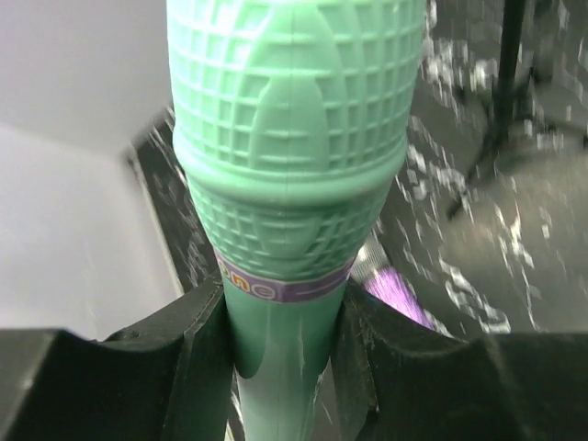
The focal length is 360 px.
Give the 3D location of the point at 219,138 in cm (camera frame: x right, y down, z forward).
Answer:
(-1.1, -1.4, 6.1)

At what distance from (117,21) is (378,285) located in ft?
1.697

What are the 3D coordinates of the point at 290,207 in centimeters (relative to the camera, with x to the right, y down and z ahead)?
(0.1, -0.3, 6.2)

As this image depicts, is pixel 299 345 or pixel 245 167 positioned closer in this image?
pixel 245 167

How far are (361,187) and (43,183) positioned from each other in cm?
64.2

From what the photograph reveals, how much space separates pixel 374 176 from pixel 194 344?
0.046 meters

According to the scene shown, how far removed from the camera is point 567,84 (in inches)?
14.75

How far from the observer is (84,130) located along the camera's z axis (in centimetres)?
65.1

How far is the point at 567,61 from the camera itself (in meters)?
0.378

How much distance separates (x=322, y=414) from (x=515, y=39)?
43.7 cm

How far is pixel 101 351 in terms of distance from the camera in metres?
0.041

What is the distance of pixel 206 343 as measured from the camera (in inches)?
3.15

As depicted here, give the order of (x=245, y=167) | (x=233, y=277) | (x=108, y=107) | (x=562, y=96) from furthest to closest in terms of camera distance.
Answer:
(x=108, y=107) → (x=562, y=96) → (x=233, y=277) → (x=245, y=167)

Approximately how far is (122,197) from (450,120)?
22.92 inches

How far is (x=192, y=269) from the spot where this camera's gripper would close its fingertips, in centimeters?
47.5

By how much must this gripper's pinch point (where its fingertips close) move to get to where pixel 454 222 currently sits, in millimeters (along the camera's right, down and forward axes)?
(193, -19, 260)

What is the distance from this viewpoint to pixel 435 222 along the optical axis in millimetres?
419

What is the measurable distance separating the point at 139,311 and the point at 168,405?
1.861 feet

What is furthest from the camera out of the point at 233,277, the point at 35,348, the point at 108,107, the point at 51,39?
the point at 108,107

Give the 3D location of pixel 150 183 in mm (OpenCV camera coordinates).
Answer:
(-259, -76, 678)

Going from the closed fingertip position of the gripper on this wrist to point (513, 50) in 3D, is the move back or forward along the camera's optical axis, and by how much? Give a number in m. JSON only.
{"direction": "forward", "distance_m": 0.079}

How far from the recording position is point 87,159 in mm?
673

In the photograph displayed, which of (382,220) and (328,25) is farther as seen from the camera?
(382,220)

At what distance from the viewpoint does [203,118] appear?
0.061 meters

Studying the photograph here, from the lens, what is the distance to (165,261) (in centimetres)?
62.9

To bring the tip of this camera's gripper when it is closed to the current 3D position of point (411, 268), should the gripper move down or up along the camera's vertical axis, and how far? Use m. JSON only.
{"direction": "down", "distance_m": 0.035}
